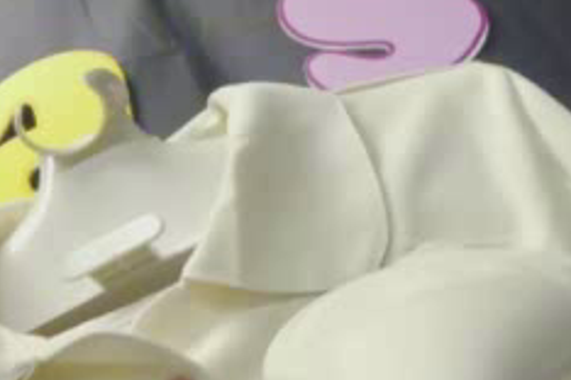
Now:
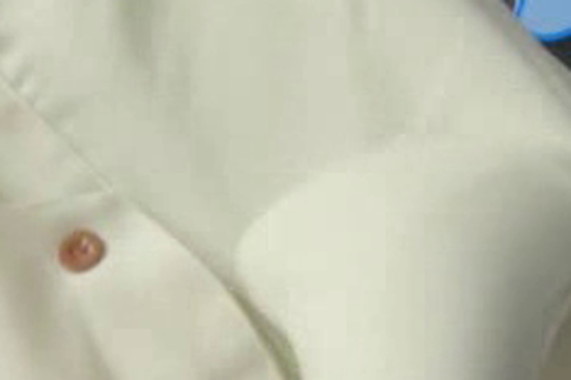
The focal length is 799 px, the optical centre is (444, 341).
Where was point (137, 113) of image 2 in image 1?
out of view
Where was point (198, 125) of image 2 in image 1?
out of view
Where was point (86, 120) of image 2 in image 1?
out of view
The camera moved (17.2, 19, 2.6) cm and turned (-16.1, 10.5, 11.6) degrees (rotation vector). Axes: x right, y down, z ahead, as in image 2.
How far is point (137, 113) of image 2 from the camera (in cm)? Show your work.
Match in image 1: out of view, so can't triangulate
Estimated depth ≈ 23.0 cm
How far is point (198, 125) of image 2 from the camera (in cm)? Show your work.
Match in image 1: out of view, so can't triangulate
Estimated depth ≈ 23.1 cm
